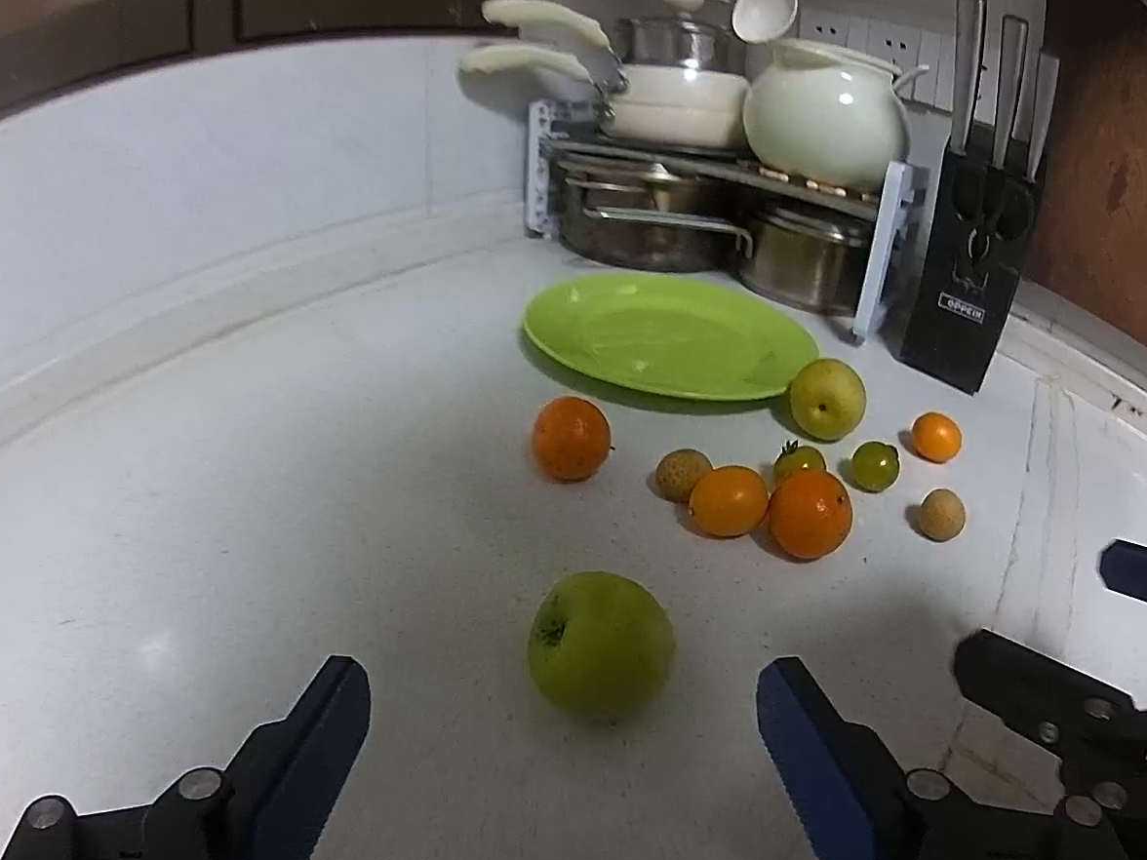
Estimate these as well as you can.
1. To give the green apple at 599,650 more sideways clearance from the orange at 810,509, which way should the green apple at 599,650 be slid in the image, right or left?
Left.
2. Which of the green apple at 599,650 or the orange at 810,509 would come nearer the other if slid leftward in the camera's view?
The orange.
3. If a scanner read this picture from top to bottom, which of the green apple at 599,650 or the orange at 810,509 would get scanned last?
The green apple.
